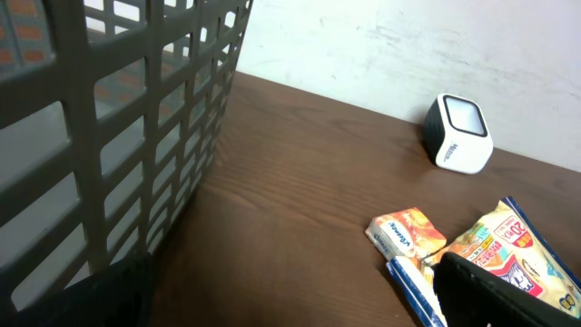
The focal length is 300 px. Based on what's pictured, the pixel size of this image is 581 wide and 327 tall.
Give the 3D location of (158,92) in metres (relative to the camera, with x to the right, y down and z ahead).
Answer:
(-0.053, -0.028, 0.116)

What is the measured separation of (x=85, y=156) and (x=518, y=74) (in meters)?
0.672

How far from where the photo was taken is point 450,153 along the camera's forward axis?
1.563ft

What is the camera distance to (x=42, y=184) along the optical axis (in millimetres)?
72

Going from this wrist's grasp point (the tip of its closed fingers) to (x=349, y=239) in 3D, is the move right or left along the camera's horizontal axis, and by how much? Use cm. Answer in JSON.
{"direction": "right", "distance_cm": 6.2}

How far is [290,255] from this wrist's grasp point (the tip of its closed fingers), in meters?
0.198

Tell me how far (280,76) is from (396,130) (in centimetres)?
24.8

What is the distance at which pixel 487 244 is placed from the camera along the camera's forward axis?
0.305 metres

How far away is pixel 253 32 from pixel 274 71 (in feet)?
0.265

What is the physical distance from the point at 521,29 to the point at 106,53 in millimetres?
633

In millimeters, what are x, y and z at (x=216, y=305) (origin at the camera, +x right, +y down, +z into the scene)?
(-60, 112, 232)

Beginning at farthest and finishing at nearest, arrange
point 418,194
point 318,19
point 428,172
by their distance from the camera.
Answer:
point 318,19
point 428,172
point 418,194

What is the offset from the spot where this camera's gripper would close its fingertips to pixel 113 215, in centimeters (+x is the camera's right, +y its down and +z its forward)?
(-6.9, -1.3, 1.9)

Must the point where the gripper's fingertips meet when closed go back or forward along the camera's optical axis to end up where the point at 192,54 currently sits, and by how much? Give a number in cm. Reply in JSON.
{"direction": "forward", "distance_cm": 4.1}

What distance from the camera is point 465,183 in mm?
472

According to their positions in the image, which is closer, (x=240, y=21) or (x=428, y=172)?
(x=240, y=21)

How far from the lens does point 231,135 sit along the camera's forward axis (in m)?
0.414

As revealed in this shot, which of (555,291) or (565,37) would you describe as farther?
(565,37)

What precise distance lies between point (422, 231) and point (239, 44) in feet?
0.849

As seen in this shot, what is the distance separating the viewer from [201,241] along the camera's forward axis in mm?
273

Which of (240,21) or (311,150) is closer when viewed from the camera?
(240,21)

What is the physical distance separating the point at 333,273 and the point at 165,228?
6.24 inches

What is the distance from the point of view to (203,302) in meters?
0.231

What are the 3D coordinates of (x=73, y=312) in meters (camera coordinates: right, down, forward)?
(-0.049, 0.033, 0.065)

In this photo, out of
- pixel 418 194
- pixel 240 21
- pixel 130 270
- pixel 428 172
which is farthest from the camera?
pixel 428 172

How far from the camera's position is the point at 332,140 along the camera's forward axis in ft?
1.555

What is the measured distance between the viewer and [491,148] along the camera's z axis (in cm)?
46.6
